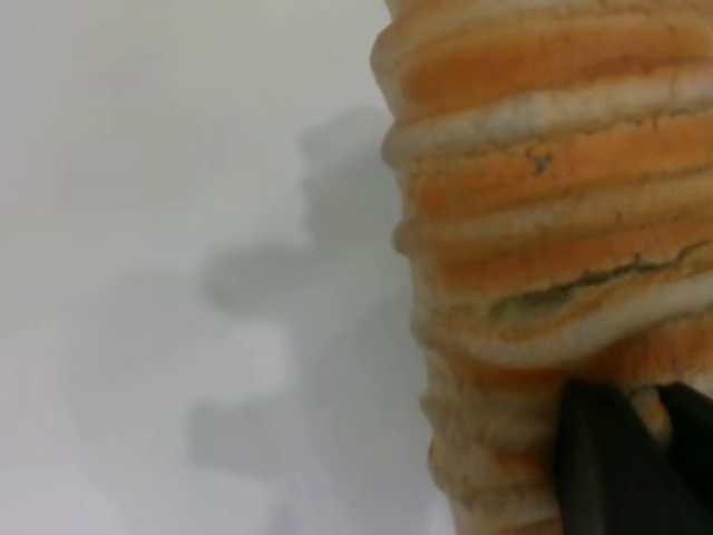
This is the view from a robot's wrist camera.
Q1. Find the depth of point (62,94). (Unit: cm) Round it. Digits only.
A1. 30

Q2. How much distance separates the camera from point (390,390)? (Unit: cm) Round it. Digits only.
A2. 30

Q3. Is point (137,159) out past 20 centimeters from the camera?
A3. Yes

Q4. how far apart point (359,269) and point (62,94)
(Unit: cm) Round it. Digits only.
A4. 15

